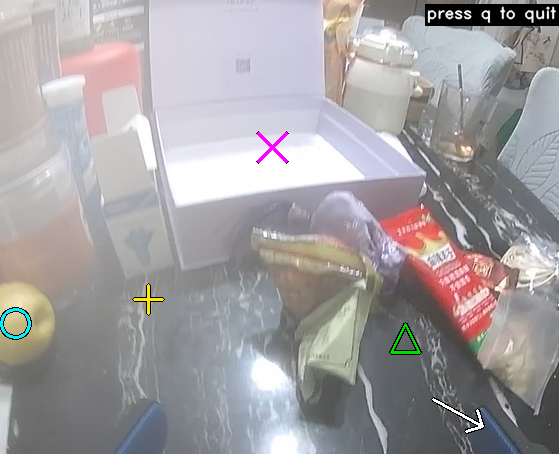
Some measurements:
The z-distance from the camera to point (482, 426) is 8.4cm.
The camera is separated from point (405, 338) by 23.7cm.
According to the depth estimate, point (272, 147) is 45.4cm from the camera.
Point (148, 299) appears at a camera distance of 25.3cm.
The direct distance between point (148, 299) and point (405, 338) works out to 18.8cm.
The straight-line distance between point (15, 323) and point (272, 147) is 35.1cm.
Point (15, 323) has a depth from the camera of 17.7cm.
